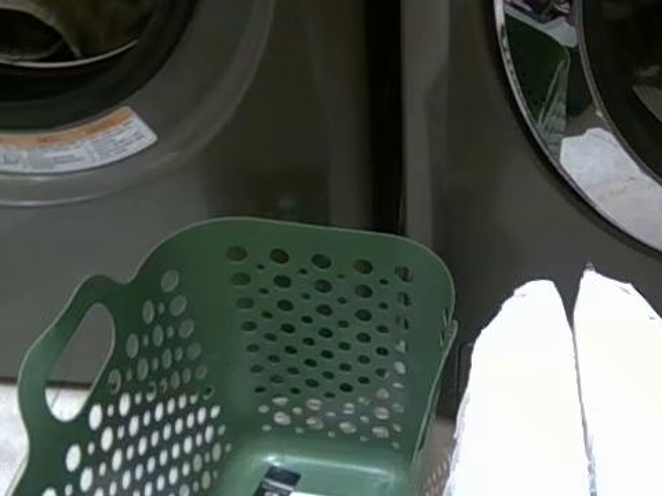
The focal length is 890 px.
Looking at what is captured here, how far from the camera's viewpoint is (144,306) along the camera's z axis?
812 millimetres

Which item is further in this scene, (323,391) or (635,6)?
(323,391)

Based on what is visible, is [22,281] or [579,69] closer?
[579,69]

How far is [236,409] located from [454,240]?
314 mm

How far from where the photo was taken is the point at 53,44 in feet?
3.165

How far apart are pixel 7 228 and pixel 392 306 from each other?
39.0 centimetres

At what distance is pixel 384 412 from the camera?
969mm

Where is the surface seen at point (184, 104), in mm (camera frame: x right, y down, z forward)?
(-126, -128, 857)

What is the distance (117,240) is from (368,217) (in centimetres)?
25.2

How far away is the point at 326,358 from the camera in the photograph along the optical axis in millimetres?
942

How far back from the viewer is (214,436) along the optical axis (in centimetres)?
96.5

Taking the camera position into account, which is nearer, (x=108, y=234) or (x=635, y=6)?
(x=635, y=6)

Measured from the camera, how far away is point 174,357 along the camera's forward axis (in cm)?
87.0

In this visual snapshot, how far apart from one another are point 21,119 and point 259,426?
0.394m

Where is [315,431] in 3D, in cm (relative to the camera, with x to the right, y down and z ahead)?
(-1.5, 20.9, 101.3)

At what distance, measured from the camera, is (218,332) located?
921 millimetres

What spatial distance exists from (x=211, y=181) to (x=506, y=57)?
12.70 inches

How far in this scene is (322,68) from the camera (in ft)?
2.624

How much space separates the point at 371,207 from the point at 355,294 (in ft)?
0.303

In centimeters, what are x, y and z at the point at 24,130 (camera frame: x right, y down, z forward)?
(-28.0, -10.7, 91.6)

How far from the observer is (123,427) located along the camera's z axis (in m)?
0.788
